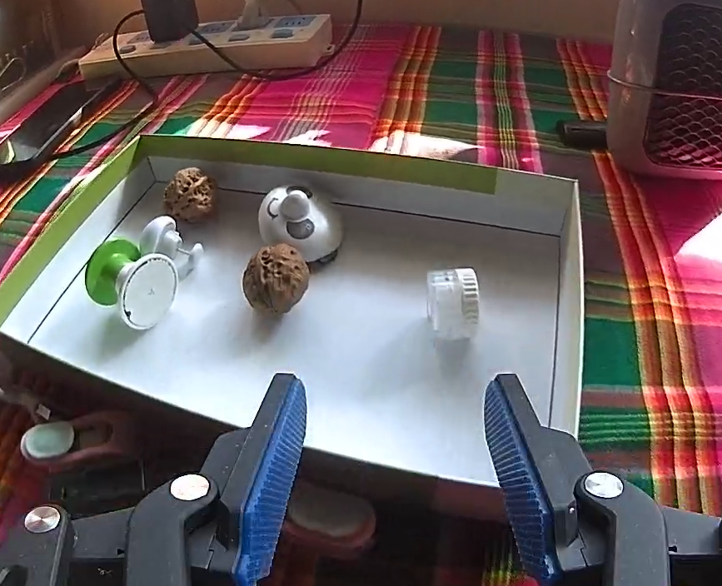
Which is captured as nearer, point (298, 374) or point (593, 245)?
point (298, 374)

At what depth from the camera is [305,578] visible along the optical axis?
5.78 inches

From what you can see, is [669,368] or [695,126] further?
[695,126]

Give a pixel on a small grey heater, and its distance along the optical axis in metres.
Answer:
(698, 76), 0.210 metres

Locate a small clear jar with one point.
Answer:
(450, 302)

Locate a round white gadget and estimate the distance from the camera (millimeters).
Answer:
(300, 220), 230 millimeters

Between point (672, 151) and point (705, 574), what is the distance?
0.254 m

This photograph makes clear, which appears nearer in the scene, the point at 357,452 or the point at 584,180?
the point at 357,452

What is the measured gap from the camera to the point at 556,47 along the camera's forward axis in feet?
1.370

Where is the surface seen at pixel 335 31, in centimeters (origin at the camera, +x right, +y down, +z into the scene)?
(-2.8, -25.8, 46.1)

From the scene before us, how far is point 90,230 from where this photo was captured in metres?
0.247

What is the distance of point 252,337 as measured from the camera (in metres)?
0.213

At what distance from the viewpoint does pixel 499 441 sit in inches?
4.14

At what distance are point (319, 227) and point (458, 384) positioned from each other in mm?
95

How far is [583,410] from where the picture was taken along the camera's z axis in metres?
0.178

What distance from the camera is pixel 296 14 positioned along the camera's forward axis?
18.67 inches

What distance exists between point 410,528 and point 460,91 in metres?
0.308

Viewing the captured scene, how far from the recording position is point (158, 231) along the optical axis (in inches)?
8.92

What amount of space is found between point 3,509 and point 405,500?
0.536ft

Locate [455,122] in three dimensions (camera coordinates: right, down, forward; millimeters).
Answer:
(63, -113, 323)
